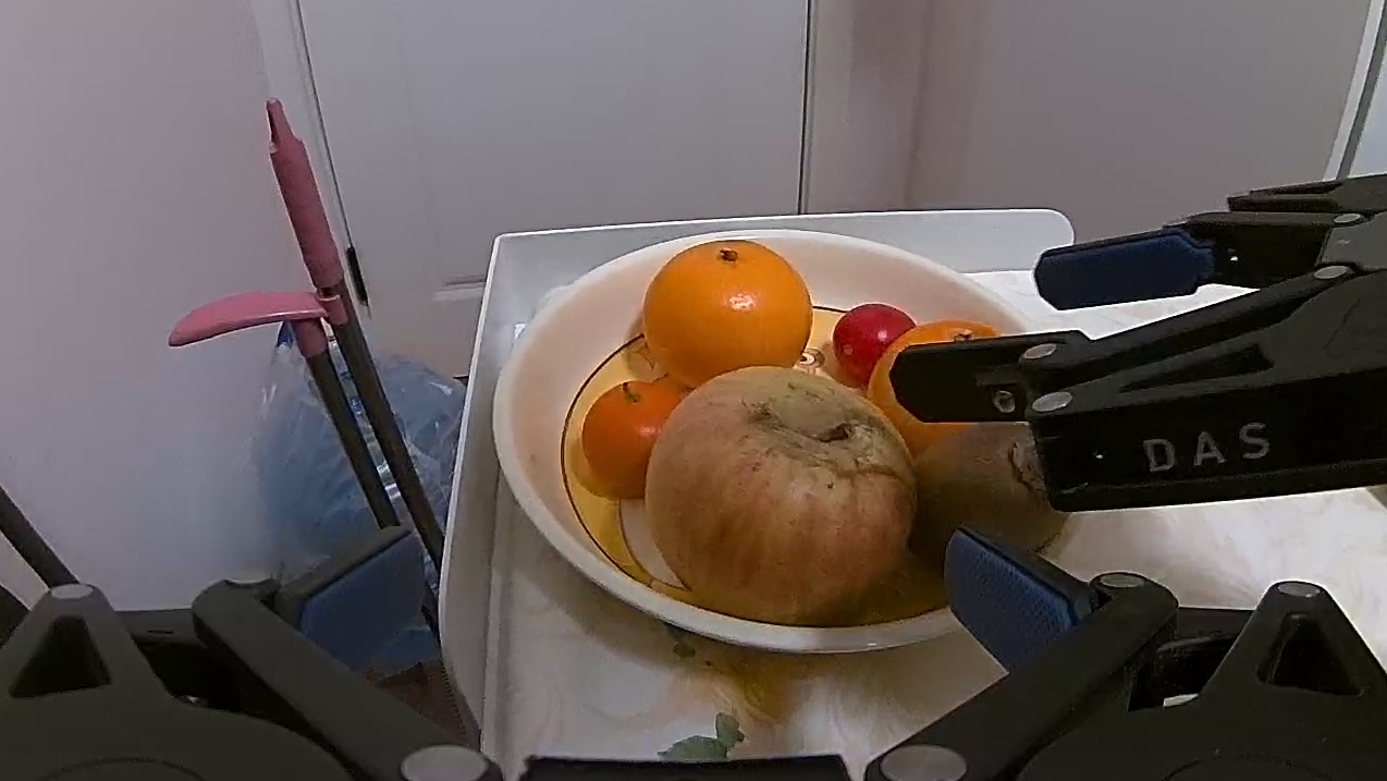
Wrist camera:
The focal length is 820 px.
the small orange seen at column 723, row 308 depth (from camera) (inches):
11.1
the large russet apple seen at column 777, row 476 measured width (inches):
2.6
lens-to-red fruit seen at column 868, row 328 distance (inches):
11.4
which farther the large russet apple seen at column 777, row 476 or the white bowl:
white bowl
